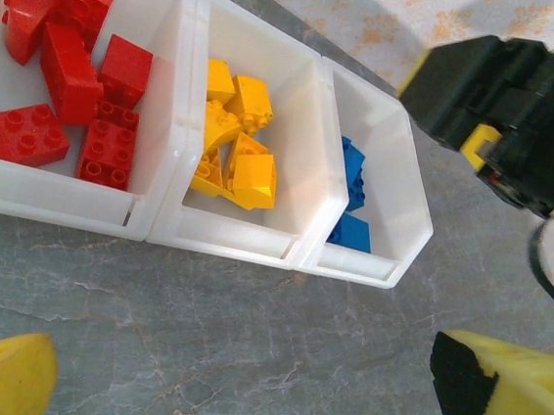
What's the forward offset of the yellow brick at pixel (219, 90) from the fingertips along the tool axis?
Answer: 25.3 centimetres.
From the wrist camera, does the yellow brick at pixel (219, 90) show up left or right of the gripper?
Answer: Left.
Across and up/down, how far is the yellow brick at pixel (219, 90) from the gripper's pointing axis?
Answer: Left 1.8 centimetres, then up 2.3 centimetres.
